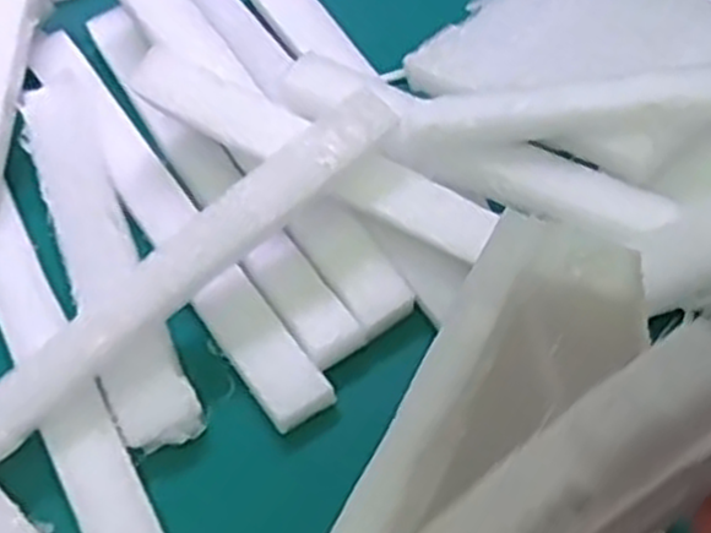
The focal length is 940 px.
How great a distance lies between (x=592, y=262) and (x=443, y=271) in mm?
209

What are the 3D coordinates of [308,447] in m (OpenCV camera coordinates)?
(-0.019, 0.086, 0.470)

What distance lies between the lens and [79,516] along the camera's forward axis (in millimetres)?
455

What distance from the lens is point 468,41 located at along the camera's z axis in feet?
1.832

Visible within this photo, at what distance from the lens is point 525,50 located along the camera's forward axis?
0.530 meters

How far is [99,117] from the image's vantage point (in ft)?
1.957

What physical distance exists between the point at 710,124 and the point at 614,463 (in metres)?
0.322

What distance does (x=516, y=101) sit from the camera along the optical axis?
0.486 meters

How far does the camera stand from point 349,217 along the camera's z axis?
0.515 m

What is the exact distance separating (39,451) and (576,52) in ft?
1.108

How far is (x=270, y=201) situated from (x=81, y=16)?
0.264 m

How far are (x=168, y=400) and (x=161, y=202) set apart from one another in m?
0.127

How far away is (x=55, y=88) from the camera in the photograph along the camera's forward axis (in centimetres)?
60.3

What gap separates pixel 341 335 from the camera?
481 millimetres

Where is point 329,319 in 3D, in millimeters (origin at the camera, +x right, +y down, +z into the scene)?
(-10, 26, 487)

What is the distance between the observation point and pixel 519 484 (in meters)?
0.184

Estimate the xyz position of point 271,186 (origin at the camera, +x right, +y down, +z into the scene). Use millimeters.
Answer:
(-38, -40, 480)
